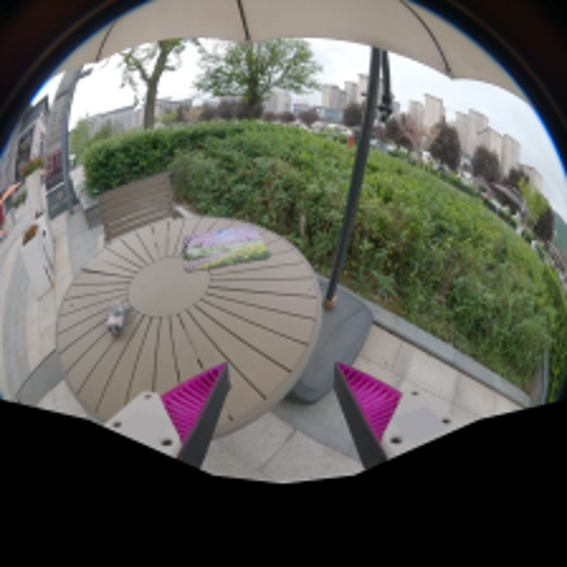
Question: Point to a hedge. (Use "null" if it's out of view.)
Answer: x=380, y=203

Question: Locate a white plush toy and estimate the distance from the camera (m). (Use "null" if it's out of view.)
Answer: null

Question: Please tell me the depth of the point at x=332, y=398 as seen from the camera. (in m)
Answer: Around 1.148 m.

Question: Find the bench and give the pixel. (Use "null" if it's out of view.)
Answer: x=135, y=203

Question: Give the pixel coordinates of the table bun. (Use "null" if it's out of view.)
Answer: null

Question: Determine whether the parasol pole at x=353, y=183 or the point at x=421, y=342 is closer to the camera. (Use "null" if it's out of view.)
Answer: The parasol pole at x=353, y=183.

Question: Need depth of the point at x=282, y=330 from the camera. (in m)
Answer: Around 0.482 m.

